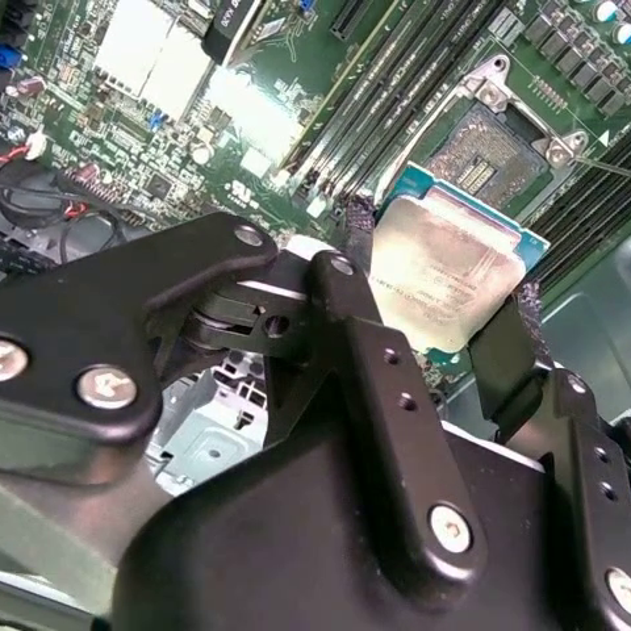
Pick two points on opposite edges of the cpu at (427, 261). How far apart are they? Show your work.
Actual size ≈ 4.2 cm
Edges: (373, 229), (500, 306)
Size in pixels = √((500 − 373)² + (306 − 229)²) = 149 px
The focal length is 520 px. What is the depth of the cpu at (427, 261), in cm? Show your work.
Distance = focal length × actual size / size in pixels = 520 × 4.2 / 149 = 14.7 cm
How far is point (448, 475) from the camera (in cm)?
6.9
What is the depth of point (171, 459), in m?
0.29
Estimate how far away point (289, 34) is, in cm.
24.2
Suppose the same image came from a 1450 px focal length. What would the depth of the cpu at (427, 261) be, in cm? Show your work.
Distance = focal length × actual size / size in pixels = 1450 × 4.2 / 149 = 40.9 cm
